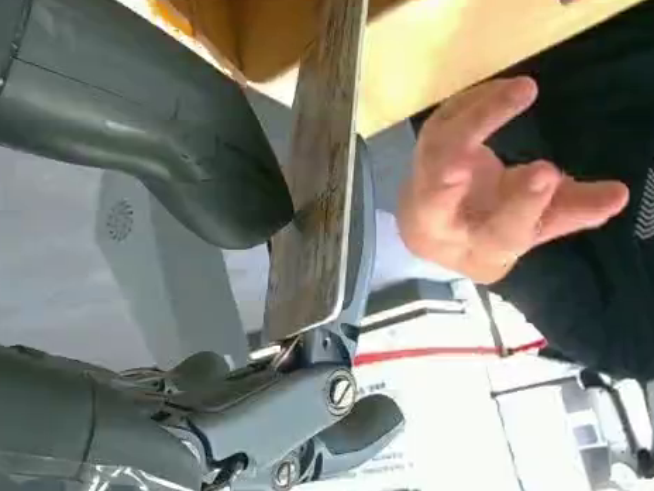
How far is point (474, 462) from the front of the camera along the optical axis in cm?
540.3

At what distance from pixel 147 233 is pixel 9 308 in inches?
105.68

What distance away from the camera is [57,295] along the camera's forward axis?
343.8cm

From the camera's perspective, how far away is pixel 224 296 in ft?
4.427

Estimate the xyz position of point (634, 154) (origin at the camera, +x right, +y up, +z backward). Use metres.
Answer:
(0.350, 0.104, -0.724)

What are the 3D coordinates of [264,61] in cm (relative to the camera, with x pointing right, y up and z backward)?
(-2.5, 7.2, -23.8)

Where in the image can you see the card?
(320,158)

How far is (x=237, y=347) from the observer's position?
1.314 meters

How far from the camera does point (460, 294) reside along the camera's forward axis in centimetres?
612.2

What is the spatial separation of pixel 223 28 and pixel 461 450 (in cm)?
555.3

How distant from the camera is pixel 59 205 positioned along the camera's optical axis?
2374mm

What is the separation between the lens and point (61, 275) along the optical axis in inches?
124.12

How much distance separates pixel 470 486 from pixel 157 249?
474.1 cm

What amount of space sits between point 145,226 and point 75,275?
7.146ft

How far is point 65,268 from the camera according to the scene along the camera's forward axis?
307.8 centimetres
